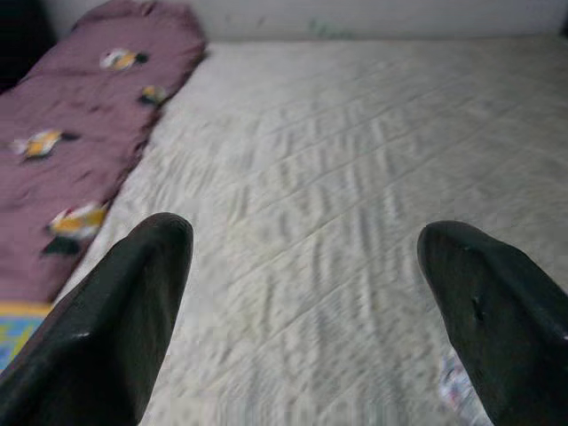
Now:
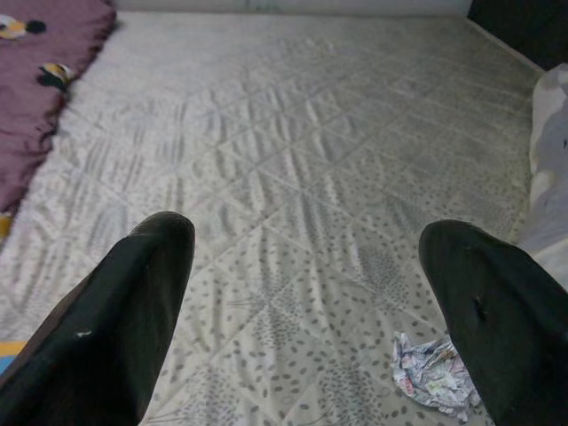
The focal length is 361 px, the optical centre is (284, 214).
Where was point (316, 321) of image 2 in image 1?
[362, 326]
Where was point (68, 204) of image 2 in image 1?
[151, 203]
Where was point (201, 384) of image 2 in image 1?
[246, 369]
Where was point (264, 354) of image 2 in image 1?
[308, 350]
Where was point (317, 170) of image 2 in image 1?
[377, 185]
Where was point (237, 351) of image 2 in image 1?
[282, 344]
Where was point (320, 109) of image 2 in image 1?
[386, 128]
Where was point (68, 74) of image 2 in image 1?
[162, 96]
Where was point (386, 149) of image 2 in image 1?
[452, 167]
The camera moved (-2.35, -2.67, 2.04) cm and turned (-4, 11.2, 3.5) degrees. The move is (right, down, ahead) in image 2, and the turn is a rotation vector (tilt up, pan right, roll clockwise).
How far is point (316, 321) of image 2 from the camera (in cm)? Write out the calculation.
Match in image 1: (362, 326)
Lens distortion: small
With the camera's turn undone = (362, 326) rotated by (4, -11.2, -3.5) degrees = (295, 294)
Disparity in y = 294 − 321 = -27 px
Pixels from centre = 294 − 214 = 80 px
Depth = (focal length × move down − pixels from centre × move ahead) ÷ disparity = (361 × (-2.67) − 80 × 2.04) ÷ (-27) = (-963.87 − 163.2) ÷ (-27) = -1127.07 ÷ (-27) = 41.7 cm
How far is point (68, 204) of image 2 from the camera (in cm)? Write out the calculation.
Match in image 1: (151, 203)
Lens distortion: small
With the camera's turn undone = (151, 203) rotated by (4, -11.2, -3.5) degrees = (61, 187)
Disparity in y = 187 − 204 = -17 px
Pixels from centre = 187 − 214 = -27 px
Depth = (focal length × move down − pixels from centre × move ahead) ÷ disparity = (361 × (-2.67) − (-27) × 2.04) ÷ (-17) = (-963.87 − (-55.08)) ÷ (-17) = -908.79 ÷ (-17) = 53.5 cm
